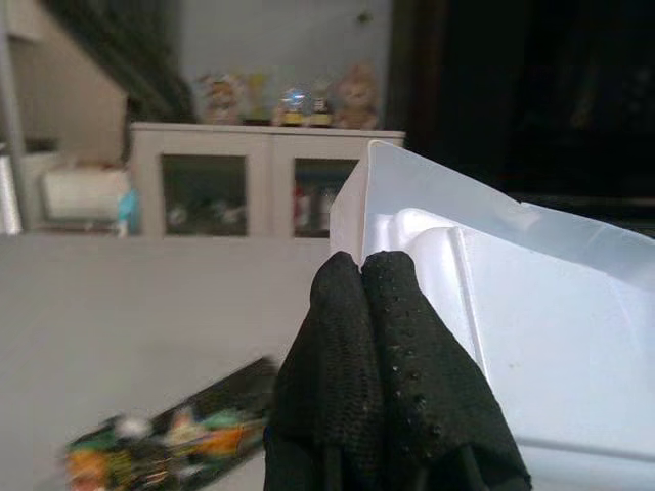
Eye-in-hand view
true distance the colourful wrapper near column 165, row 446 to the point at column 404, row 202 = 0.20 metres
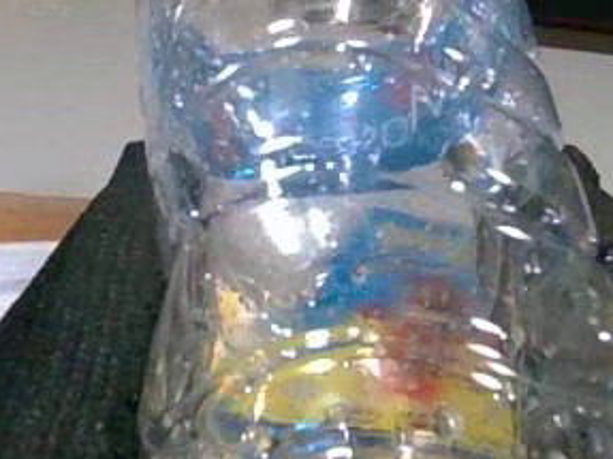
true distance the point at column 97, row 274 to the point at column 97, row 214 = 0.01 metres
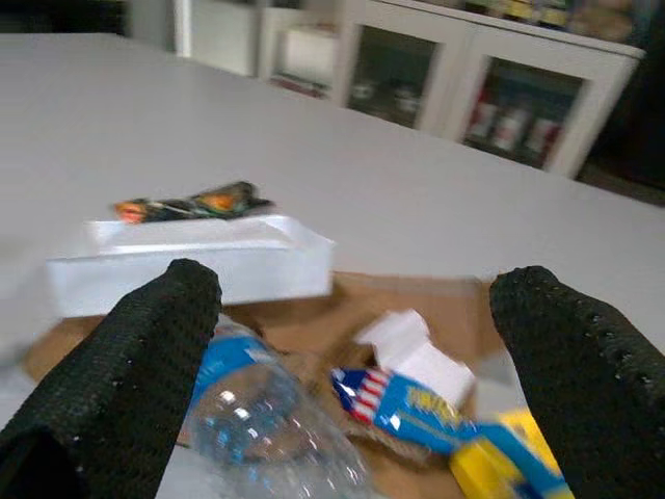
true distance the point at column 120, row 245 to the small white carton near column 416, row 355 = 0.18 metres
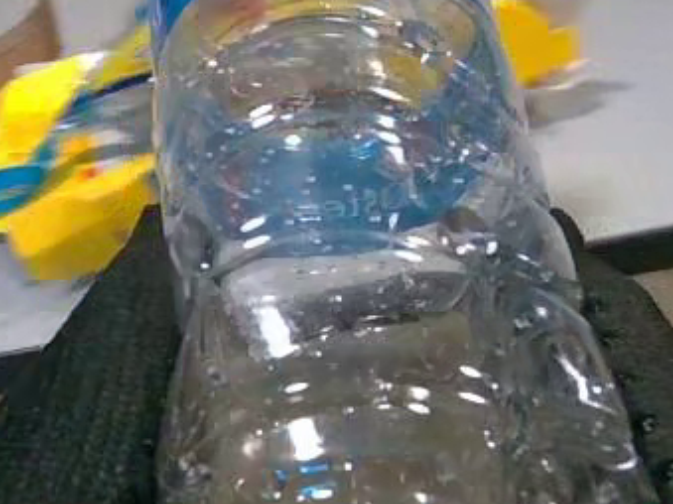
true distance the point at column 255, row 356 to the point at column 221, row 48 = 0.04 metres
